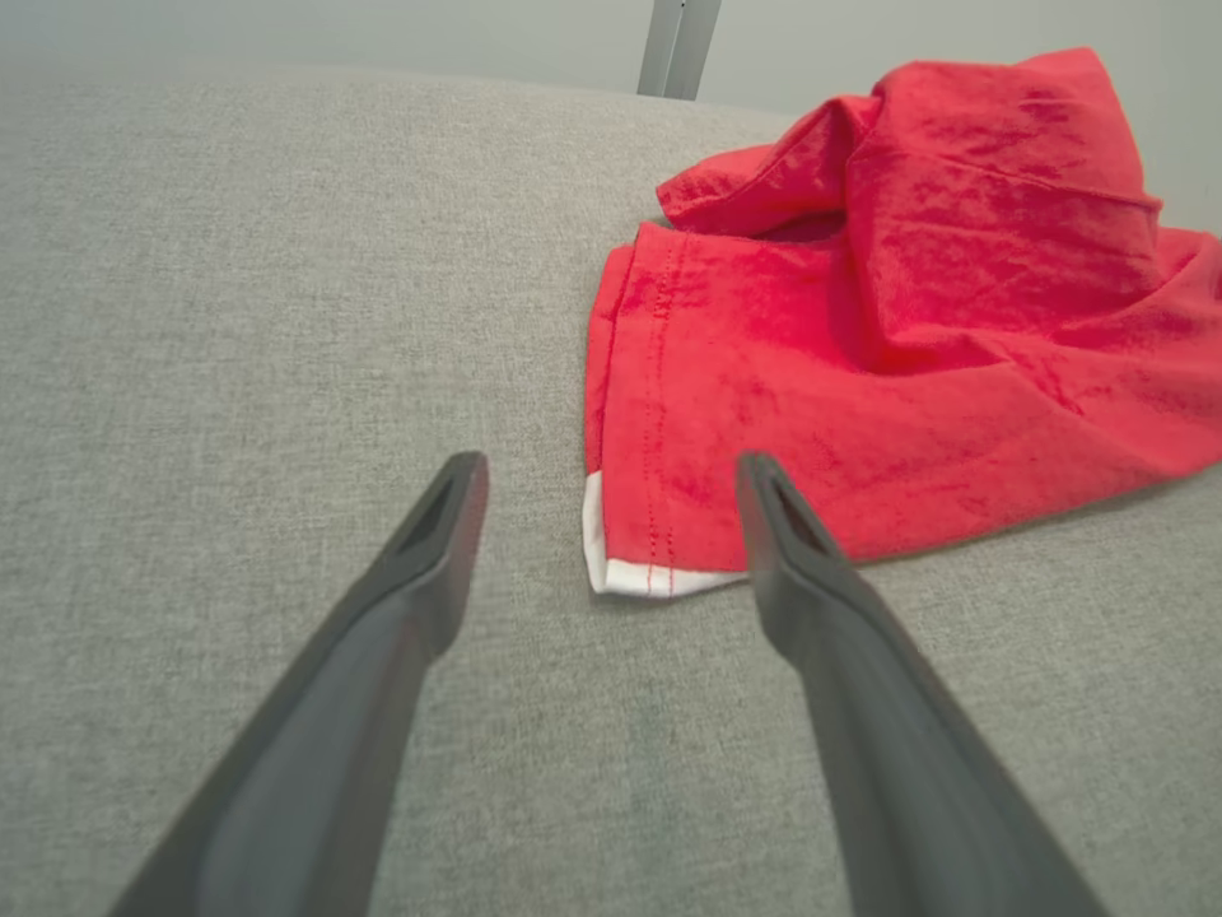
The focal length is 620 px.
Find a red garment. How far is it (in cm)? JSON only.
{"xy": [917, 313], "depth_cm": 21.0}
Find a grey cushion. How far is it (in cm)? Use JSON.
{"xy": [181, 294], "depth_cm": 19.1}
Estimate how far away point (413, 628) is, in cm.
7.6
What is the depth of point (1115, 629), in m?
0.179
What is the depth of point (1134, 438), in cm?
19.7
